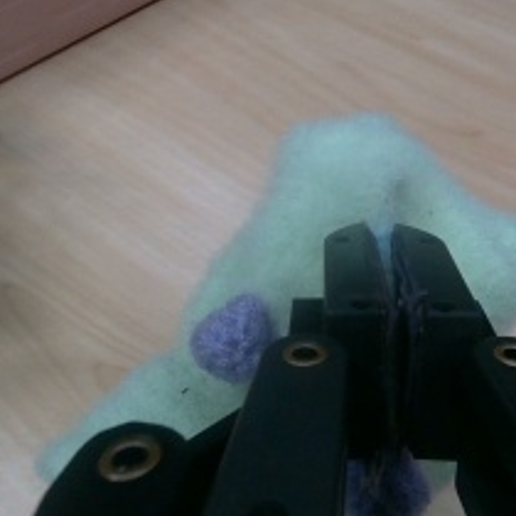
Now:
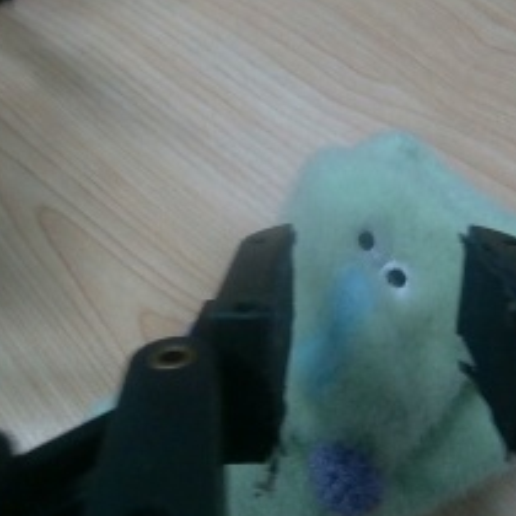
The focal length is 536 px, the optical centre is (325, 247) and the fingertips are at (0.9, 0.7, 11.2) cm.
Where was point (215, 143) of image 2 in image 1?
[150, 225]
